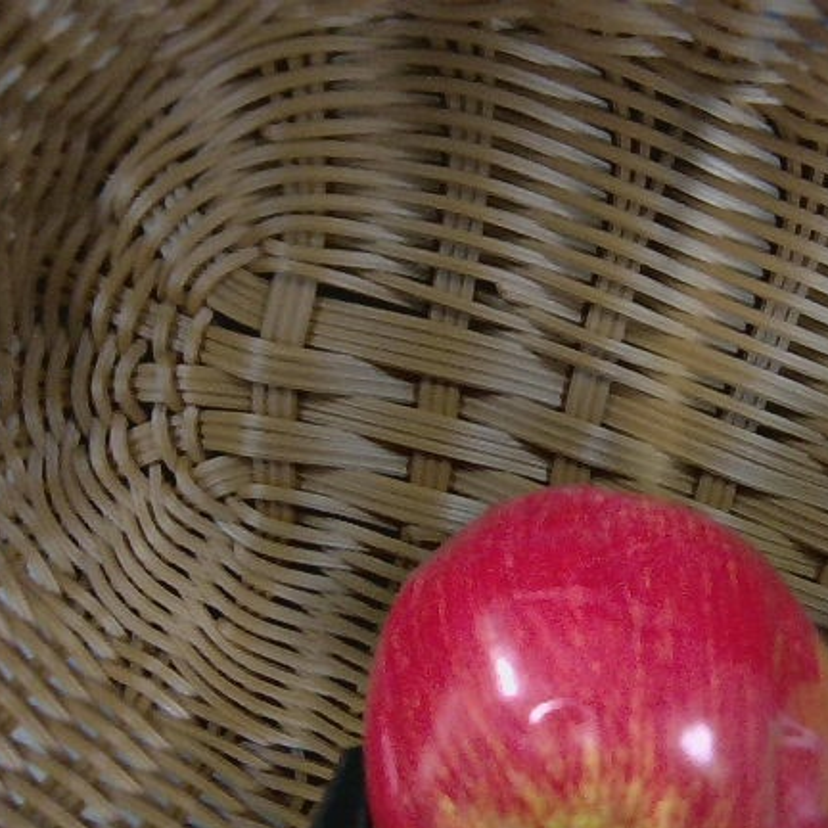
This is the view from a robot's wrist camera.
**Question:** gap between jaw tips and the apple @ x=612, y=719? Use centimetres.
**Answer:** 4.7

